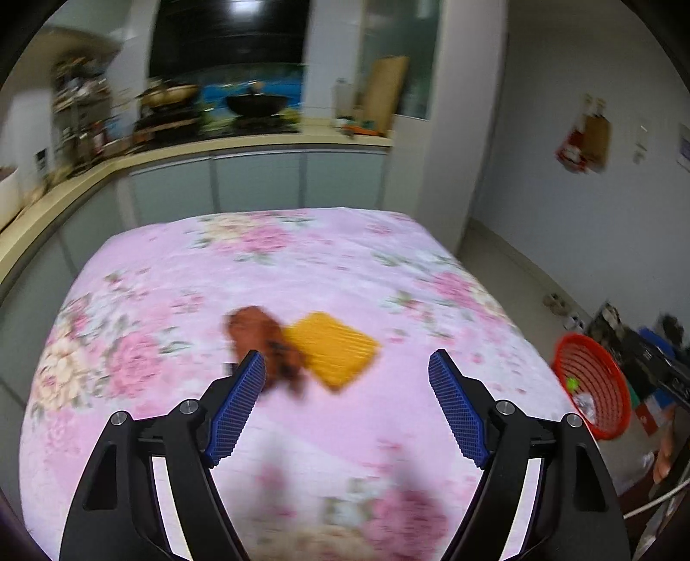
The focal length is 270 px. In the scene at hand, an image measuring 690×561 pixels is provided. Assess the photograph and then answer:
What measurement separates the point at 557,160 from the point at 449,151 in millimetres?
1335

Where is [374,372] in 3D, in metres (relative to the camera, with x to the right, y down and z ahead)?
(0.029, 0.082, 0.245)

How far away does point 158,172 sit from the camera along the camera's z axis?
0.770 metres

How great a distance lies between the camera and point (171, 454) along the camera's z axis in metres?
0.048

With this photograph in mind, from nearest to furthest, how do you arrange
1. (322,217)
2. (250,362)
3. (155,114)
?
(250,362) < (322,217) < (155,114)

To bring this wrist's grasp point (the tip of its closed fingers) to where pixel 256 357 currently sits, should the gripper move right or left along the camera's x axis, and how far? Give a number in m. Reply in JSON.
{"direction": "left", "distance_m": 0.036}

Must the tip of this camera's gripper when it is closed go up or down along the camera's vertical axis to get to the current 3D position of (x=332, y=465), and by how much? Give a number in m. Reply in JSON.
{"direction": "down", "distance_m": 0.102}

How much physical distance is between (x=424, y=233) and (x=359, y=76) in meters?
1.313

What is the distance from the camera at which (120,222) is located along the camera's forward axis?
0.797 meters

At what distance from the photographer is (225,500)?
131 mm

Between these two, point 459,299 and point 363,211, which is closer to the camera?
point 459,299

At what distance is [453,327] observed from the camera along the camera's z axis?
29.3 centimetres

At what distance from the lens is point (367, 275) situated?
0.358 meters

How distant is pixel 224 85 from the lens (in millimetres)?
1028

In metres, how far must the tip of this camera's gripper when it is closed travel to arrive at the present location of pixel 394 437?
0.117

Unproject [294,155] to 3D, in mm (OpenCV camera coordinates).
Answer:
(-199, -522, 951)

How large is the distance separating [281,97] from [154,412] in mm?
1229

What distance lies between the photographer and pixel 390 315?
1.000 ft

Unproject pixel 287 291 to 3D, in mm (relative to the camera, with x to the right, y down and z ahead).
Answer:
(-70, 5, 322)

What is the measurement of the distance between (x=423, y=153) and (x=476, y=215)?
174.0 cm

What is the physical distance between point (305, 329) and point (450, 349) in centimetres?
15.8

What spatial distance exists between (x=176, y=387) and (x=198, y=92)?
1.268 metres

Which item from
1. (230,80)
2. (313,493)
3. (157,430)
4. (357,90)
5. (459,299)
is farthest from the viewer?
(357,90)

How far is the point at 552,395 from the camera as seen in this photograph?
0.718 feet

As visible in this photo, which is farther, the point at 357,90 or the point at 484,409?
the point at 357,90

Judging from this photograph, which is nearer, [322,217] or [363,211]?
[322,217]

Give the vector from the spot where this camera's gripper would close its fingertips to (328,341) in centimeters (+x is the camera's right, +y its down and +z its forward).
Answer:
(-1.5, 1.6, 11.5)
